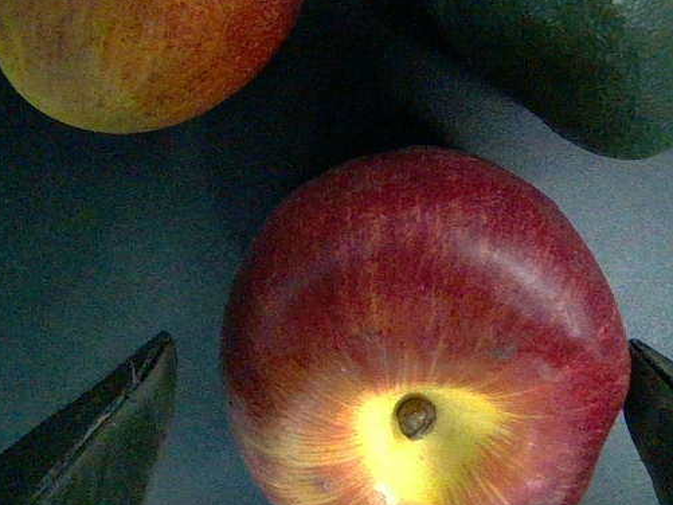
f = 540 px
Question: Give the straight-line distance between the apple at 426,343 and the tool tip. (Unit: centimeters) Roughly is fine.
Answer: 2 centimeters.

